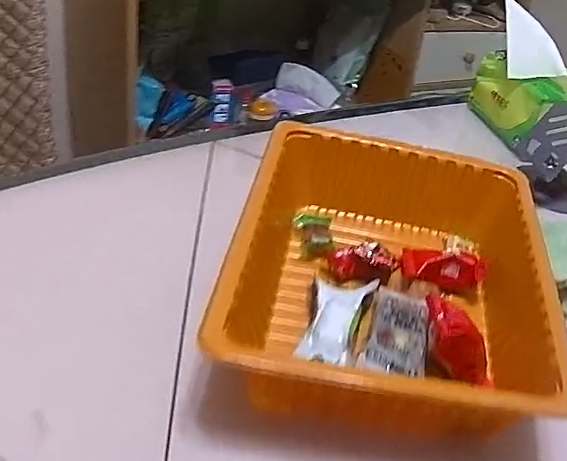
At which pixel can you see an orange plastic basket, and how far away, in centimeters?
(262,246), 44.1 centimeters

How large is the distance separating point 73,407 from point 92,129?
0.983 m

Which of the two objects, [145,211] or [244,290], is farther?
[145,211]

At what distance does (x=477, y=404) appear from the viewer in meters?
0.325

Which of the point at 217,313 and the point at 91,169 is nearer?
the point at 217,313

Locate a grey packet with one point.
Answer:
[397, 335]

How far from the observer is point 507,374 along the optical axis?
41.6 cm

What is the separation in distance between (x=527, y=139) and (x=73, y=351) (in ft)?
1.561

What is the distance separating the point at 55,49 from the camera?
1317 millimetres

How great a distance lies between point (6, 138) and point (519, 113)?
84.9 cm

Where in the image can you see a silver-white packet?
(336, 317)

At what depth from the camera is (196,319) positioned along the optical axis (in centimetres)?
44.8

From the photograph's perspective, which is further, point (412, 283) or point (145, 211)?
point (145, 211)

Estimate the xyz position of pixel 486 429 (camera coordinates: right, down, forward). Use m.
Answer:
(0.125, 0.119, 0.377)

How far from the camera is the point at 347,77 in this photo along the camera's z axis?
4.508 ft

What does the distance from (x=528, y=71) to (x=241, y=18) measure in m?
0.928

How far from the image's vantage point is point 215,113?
4.131ft

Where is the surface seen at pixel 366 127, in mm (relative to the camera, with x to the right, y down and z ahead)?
(89, -114, 712)

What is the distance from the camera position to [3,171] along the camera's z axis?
1124 mm

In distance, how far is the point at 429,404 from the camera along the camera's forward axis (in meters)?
0.356
